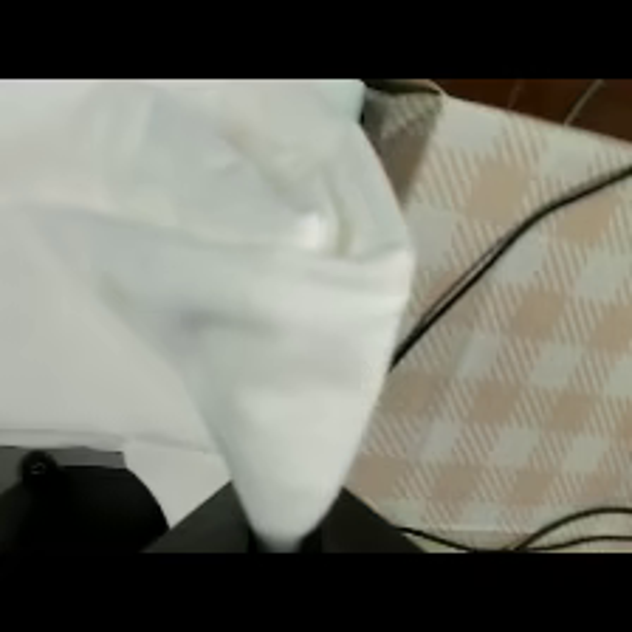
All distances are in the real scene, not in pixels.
1. Next, the distance between the spot at (481, 196) and the spot at (486, 266). Tell me briefly.
Close to 51 mm.
2. Next, the distance between the spot at (599, 433) and the spot at (602, 402). Tell me briefly.
Close to 30 mm.
3. Next, the distance between the spot at (540, 438) and the spot at (579, 450). Tell me briefly.
Close to 45 mm.
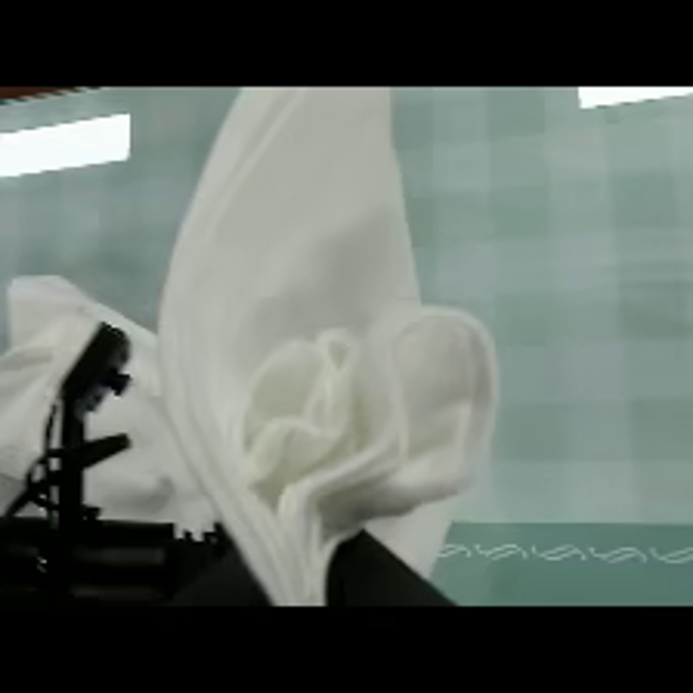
4. Next, the distance between the spot at (586, 211) and the spot at (524, 530). Tell me briefly.
Close to 227 mm.
5. Next, the distance between the spot at (567, 187) and the spot at (131, 208). Tell me briefly.
Close to 346 mm.
6. Next, the distance between the spot at (663, 549) and the spot at (564, 471). Tell me briefly.
Close to 72 mm.
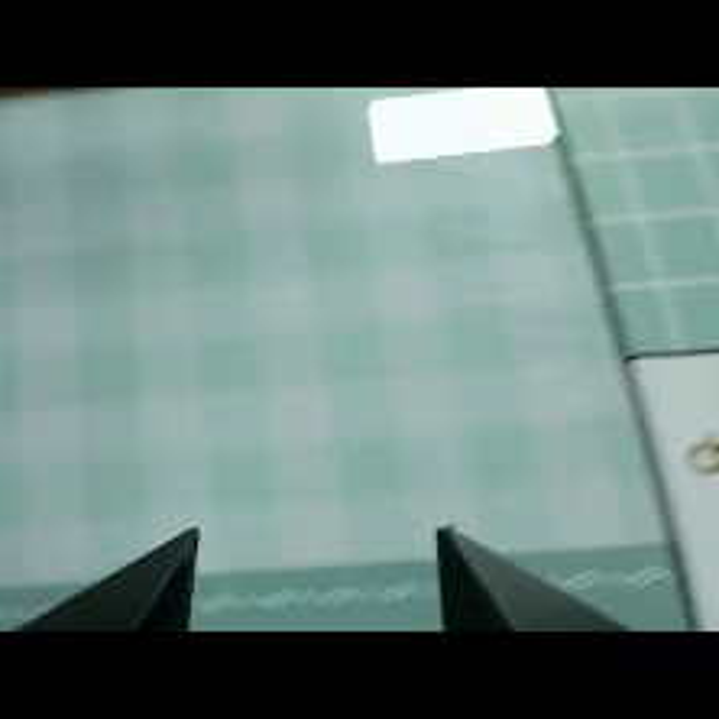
7. Next, the distance between the spot at (545, 532) and the spot at (263, 594). Tell me briefly.
Close to 175 mm.
8. Next, the distance between the spot at (95, 205) and the spot at (296, 267). Tell me briefly.
Close to 157 mm.
9. Next, the distance between the spot at (497, 523) and the spot at (587, 344). Tell me briefly.
Close to 134 mm.
